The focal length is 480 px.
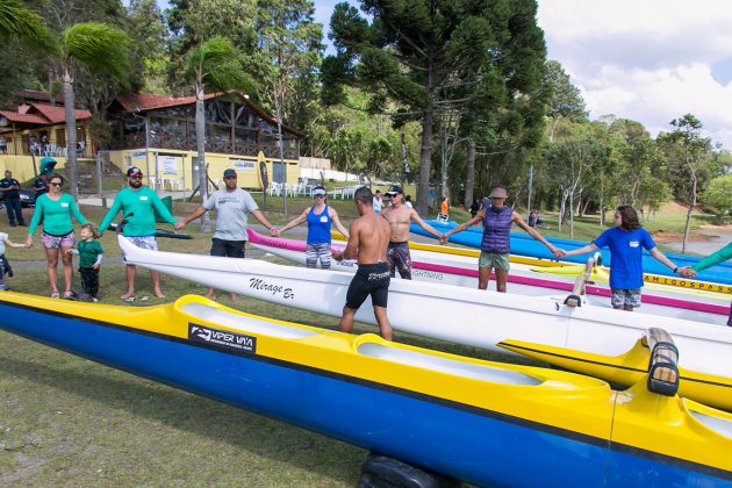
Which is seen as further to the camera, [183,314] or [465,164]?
[465,164]

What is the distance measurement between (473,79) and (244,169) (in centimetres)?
1588

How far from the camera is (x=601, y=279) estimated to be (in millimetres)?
6293

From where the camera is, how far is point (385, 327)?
4.44 m

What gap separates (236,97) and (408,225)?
25.2m

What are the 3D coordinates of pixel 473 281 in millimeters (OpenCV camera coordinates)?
(1532, 538, 6816)

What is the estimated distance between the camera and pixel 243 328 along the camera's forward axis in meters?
3.24

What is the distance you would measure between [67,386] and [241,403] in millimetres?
1924

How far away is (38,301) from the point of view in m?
3.58

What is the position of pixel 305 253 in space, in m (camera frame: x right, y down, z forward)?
(-0.93, 0.15, 7.33)

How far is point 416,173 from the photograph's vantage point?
4019 centimetres

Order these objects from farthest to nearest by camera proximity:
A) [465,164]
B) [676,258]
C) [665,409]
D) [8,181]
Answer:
[465,164]
[8,181]
[676,258]
[665,409]

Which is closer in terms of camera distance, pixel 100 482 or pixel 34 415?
pixel 100 482

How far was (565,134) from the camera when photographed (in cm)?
5356

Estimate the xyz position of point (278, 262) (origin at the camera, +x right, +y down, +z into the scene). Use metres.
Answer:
(-1.79, 0.37, 9.74)

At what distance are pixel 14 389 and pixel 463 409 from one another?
12.0 feet

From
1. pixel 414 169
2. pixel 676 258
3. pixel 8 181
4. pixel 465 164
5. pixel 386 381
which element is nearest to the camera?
pixel 386 381

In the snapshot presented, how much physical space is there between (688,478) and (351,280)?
125 inches

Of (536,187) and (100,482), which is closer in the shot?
(100,482)

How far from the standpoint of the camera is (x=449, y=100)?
1933 centimetres

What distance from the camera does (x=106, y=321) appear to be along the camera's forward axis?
3324mm

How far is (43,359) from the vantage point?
14.6ft

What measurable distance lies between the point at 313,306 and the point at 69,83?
458 inches
